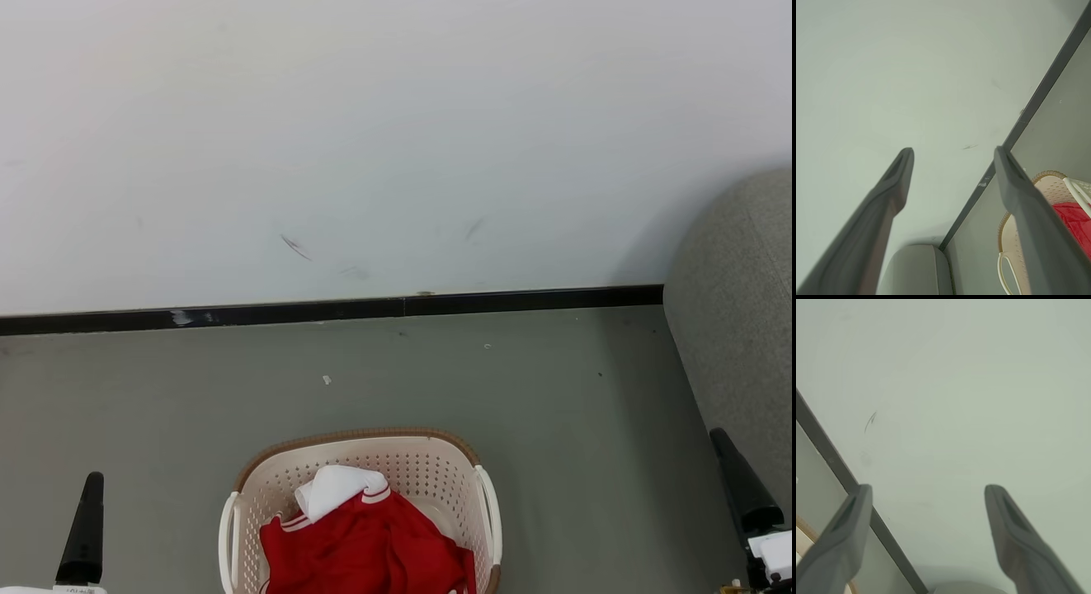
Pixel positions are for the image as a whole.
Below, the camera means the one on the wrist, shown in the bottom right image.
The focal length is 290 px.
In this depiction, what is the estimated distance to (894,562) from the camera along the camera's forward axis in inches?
33.03

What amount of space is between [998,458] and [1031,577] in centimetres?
56.6

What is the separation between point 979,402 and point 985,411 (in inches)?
0.88

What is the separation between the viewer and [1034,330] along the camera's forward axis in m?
0.49

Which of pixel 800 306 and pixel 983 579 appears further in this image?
pixel 983 579

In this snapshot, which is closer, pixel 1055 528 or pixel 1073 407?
pixel 1073 407

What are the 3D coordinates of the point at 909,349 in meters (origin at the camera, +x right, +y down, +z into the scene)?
(-0.064, -0.182, 0.545)

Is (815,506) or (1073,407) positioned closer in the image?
(1073,407)

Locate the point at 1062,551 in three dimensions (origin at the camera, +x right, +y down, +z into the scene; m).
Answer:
(0.298, 0.265, 0.720)

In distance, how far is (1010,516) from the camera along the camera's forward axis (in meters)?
0.09

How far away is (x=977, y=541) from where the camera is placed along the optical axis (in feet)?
2.48

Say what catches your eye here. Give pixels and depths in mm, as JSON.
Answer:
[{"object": "pale wall", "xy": [1056, 368], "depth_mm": 517}]

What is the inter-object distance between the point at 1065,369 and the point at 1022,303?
0.446 ft

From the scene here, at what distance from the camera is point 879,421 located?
0.63m

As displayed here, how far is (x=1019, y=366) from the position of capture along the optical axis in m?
0.53

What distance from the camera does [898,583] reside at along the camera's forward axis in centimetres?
83.2

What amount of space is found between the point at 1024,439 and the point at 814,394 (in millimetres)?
461

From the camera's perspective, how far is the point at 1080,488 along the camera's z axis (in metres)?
0.63
